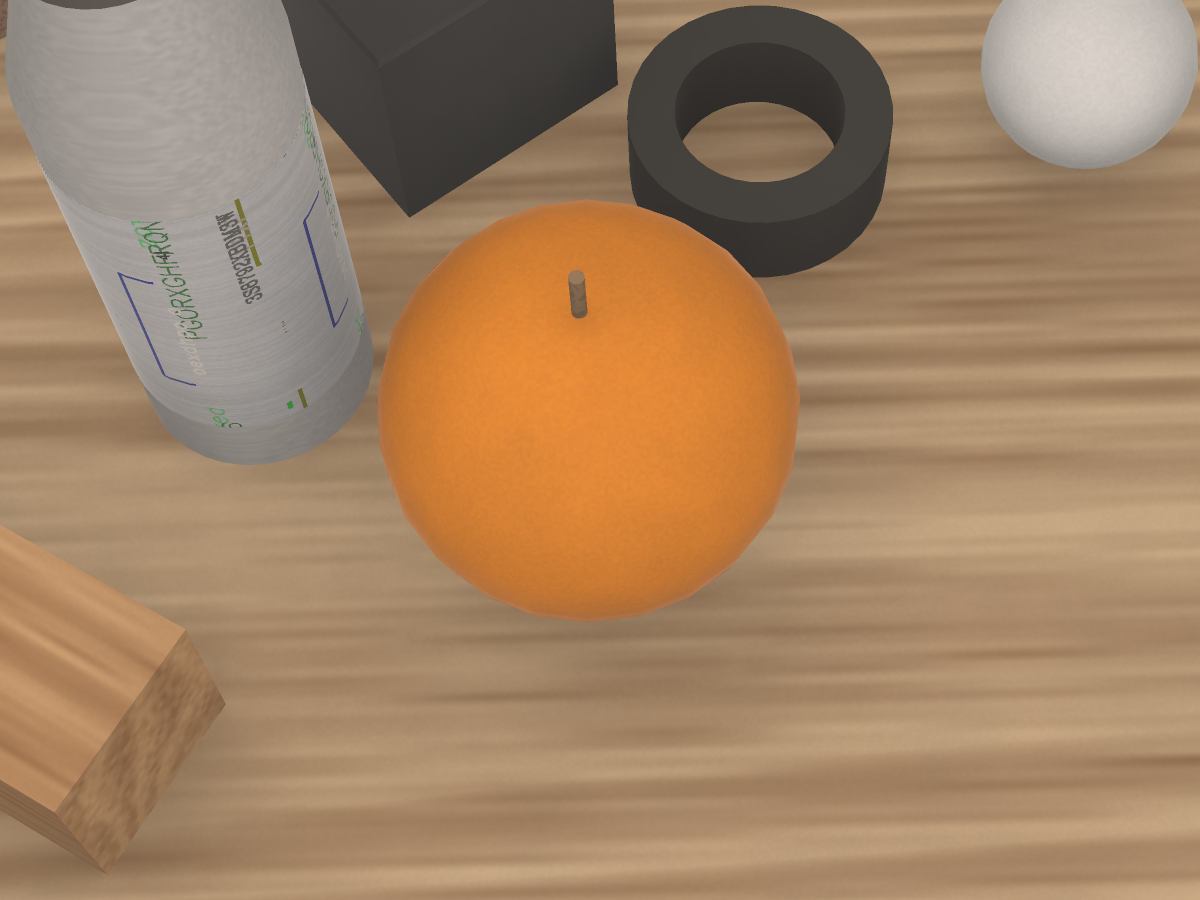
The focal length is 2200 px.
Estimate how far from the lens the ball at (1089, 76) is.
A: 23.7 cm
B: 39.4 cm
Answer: B: 39.4 cm
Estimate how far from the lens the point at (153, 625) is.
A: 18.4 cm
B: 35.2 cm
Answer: B: 35.2 cm
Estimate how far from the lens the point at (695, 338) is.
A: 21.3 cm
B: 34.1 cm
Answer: B: 34.1 cm
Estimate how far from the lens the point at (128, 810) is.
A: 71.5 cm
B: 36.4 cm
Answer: B: 36.4 cm
